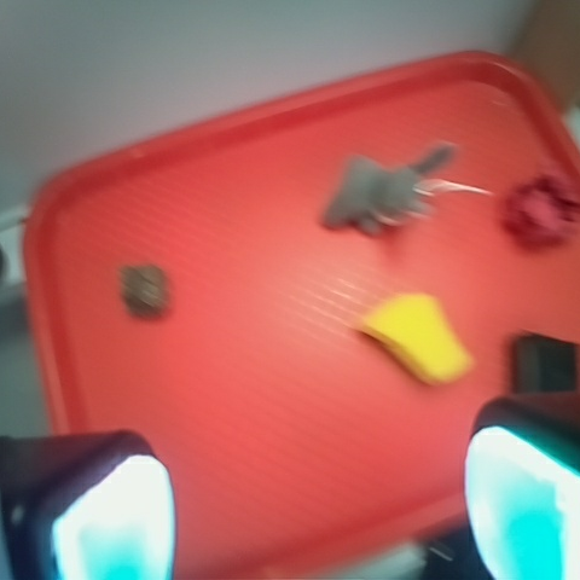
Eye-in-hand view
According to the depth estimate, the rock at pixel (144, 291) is 0.268 m from the camera.
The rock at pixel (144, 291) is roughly 0.032 m across.
